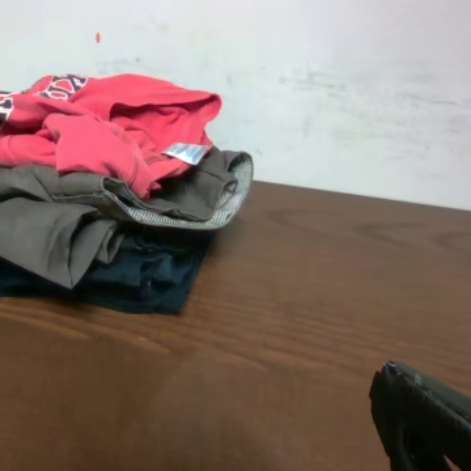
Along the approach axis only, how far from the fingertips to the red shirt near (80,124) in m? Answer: 0.216
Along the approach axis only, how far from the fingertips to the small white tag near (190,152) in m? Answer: 0.303
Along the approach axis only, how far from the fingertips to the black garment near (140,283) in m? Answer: 0.207
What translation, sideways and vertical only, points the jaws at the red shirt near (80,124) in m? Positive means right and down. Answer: [-0.062, -0.014]
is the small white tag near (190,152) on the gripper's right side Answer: Yes.
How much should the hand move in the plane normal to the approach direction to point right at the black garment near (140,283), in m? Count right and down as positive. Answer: [-0.026, 0.104]
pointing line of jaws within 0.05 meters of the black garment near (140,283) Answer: No.
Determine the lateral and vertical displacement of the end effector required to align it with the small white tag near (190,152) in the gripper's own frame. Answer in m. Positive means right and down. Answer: [0.014, 0.028]
